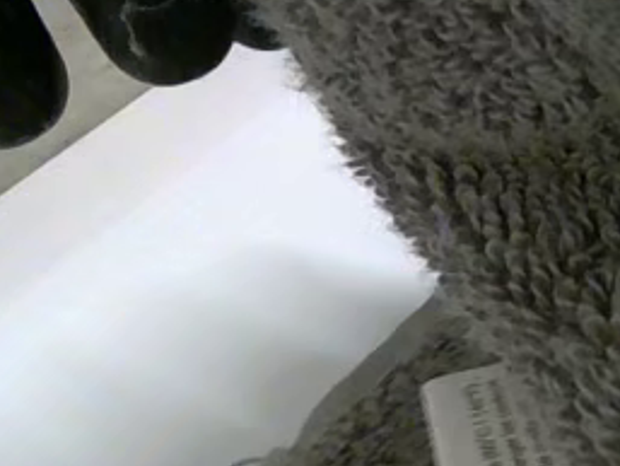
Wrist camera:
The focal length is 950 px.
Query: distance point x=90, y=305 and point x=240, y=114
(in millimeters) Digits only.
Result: 121
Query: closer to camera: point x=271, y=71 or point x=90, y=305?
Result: point x=90, y=305
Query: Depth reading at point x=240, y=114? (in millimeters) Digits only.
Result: 416
